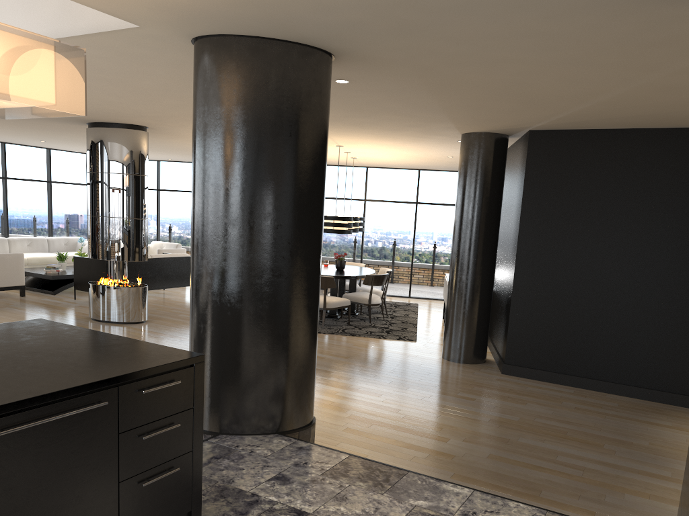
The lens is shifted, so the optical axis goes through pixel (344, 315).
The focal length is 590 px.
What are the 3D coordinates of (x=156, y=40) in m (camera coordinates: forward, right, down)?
(3.78, -1.20, -1.75)

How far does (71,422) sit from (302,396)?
7.05 feet

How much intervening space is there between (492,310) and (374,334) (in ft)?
5.60

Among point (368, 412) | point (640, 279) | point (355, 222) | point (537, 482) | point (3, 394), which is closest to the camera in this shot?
point (3, 394)

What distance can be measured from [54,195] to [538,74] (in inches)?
468

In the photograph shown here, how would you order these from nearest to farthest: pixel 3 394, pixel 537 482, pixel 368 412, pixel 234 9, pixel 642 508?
pixel 3 394
pixel 234 9
pixel 642 508
pixel 537 482
pixel 368 412

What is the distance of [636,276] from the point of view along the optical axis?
6073 millimetres

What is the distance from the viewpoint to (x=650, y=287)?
6.02 metres

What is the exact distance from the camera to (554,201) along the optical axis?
20.9 feet

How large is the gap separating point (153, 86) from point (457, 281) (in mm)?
3955

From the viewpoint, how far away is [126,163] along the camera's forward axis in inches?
316

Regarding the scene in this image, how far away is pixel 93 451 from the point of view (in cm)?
219

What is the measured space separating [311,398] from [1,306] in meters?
7.14

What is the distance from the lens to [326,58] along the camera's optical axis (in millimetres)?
3811

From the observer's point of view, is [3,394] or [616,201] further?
[616,201]

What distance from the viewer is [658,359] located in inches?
239

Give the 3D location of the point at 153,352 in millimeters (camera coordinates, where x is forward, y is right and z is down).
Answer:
(2623, -842, 166)

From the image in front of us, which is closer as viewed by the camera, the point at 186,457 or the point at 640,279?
the point at 186,457

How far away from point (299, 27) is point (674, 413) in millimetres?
4948

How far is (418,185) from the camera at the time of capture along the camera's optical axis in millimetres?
12462

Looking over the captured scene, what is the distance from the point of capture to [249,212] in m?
3.73

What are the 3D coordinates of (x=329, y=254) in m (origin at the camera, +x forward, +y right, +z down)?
(13.03, -0.33, -1.33)
